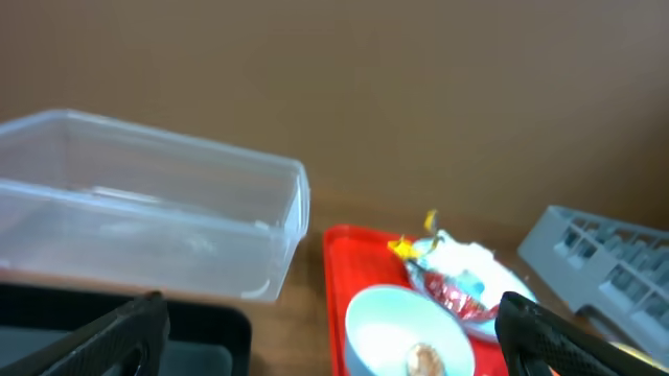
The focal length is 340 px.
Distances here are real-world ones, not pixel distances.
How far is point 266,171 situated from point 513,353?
40.4 centimetres

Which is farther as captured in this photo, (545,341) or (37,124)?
(37,124)

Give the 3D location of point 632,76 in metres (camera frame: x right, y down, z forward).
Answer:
(0.547, -0.206, 0.615)

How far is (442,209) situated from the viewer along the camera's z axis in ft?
2.327

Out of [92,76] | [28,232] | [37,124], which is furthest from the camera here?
[92,76]

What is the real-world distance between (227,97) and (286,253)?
0.348 m

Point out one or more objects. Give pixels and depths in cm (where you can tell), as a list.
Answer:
- clear tub (158, 198)
- plate (483, 327): 38.2 cm
- lump bowl (402, 329): 36.5 cm

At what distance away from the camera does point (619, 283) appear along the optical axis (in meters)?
0.457

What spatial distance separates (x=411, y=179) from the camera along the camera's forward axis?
0.669 meters

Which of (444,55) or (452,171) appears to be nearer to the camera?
(444,55)

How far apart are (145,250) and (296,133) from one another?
34.9 centimetres

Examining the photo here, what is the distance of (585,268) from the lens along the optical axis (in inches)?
19.81

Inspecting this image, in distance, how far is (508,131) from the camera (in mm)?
642

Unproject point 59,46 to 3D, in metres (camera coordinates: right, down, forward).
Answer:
(-0.414, -0.214, 0.504)

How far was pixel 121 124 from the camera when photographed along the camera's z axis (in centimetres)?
42.2

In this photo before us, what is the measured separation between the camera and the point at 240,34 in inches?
20.59

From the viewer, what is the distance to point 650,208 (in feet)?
2.509

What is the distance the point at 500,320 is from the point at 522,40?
0.614 metres
